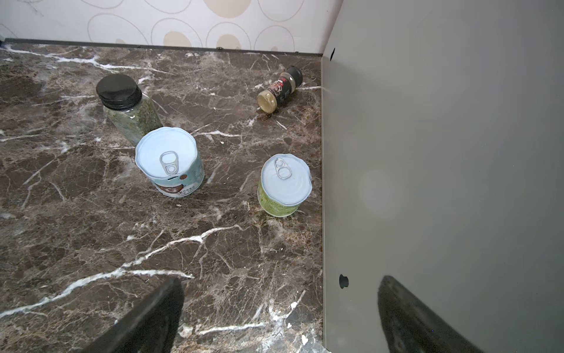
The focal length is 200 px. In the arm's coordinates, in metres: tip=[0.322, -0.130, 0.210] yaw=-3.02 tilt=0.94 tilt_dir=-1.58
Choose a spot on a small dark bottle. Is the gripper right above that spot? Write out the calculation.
Small dark bottle: at (275, 94)
Spot straight below the gripper: (251, 285)
Error right in the image ~ 0.025 m
Error up in the image ~ 0.297 m
Image right, in the arm's axes = (cos(yaw), sin(yaw)) = (cos(-3.02), sin(-3.02)) = (-0.993, -0.121)
Image up, in the arm's axes = (-sin(yaw), cos(yaw)) = (0.121, -0.993)
Move = error right * image right + error up * image up = 0.025 * (-0.993, -0.121) + 0.297 * (0.121, -0.993) = (0.011, -0.298) m
New position = tip + move = (0.322, -0.130) + (0.011, -0.298) = (0.333, -0.428) m
Length of the move = sqrt(0.011**2 + (-0.298)**2) = 0.298 m
Lined up (within 0.02 m)? 0.298 >= 0.02, so no
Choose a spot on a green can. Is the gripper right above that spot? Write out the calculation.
Green can: at (285, 183)
Spot straight below the gripper: (251, 285)
Error right in the image ~ 0.037 m
Error up in the image ~ 0.119 m
Image right, in the arm's axes = (cos(yaw), sin(yaw)) = (cos(-3.02), sin(-3.02)) = (-0.993, -0.121)
Image up, in the arm's axes = (-sin(yaw), cos(yaw)) = (0.121, -0.993)
Move = error right * image right + error up * image up = 0.037 * (-0.993, -0.121) + 0.119 * (0.121, -0.993) = (-0.022, -0.123) m
New position = tip + move = (0.322, -0.130) + (-0.022, -0.123) = (0.300, -0.253) m
Length of the move = sqrt((-0.022)**2 + (-0.123)**2) = 0.125 m
Lined up (within 0.02 m)? 0.125 >= 0.02, so no
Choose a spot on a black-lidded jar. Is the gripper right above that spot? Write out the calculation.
Black-lidded jar: at (130, 111)
Spot straight below the gripper: (251, 285)
Error right in the image ~ -0.164 m
Error up in the image ~ 0.181 m
Image right, in the arm's axes = (cos(yaw), sin(yaw)) = (cos(-3.02), sin(-3.02)) = (-0.993, -0.121)
Image up, in the arm's axes = (-sin(yaw), cos(yaw)) = (0.121, -0.993)
Move = error right * image right + error up * image up = -0.164 * (-0.993, -0.121) + 0.181 * (0.121, -0.993) = (0.185, -0.160) m
New position = tip + move = (0.322, -0.130) + (0.185, -0.160) = (0.507, -0.290) m
Length of the move = sqrt(0.185**2 + (-0.160)**2) = 0.245 m
Lined up (within 0.02 m)? 0.245 >= 0.02, so no
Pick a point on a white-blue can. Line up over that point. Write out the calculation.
White-blue can: at (167, 155)
Spot straight below the gripper: (251, 285)
Error right in the image ~ -0.121 m
Error up in the image ~ 0.145 m
Image right, in the arm's axes = (cos(yaw), sin(yaw)) = (cos(-3.02), sin(-3.02)) = (-0.993, -0.121)
Image up, in the arm's axes = (-sin(yaw), cos(yaw)) = (0.121, -0.993)
Move = error right * image right + error up * image up = -0.121 * (-0.993, -0.121) + 0.145 * (0.121, -0.993) = (0.138, -0.129) m
New position = tip + move = (0.322, -0.130) + (0.138, -0.129) = (0.460, -0.259) m
Length of the move = sqrt(0.138**2 + (-0.129)**2) = 0.189 m
Lined up already (within 0.02 m)? 0.189 >= 0.02, so no
